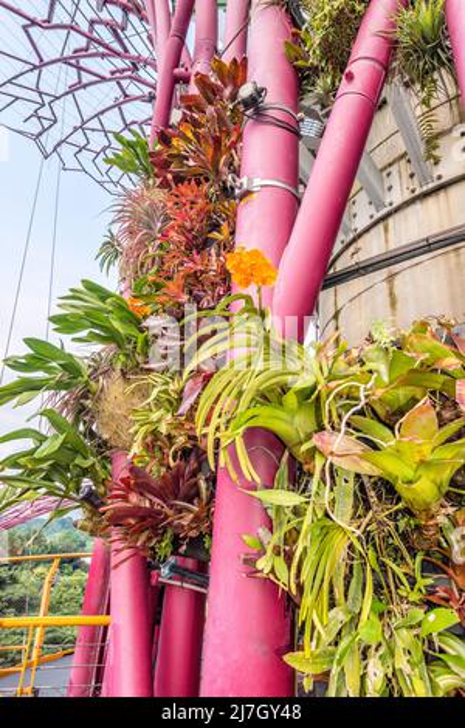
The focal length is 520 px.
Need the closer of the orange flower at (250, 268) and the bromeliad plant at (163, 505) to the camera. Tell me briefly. The orange flower, it seems.
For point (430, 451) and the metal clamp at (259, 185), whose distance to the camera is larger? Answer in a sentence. The metal clamp at (259, 185) is further away.
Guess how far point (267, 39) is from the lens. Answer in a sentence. It's about 2.32 m away.
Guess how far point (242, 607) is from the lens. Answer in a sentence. It's about 1.43 m away.
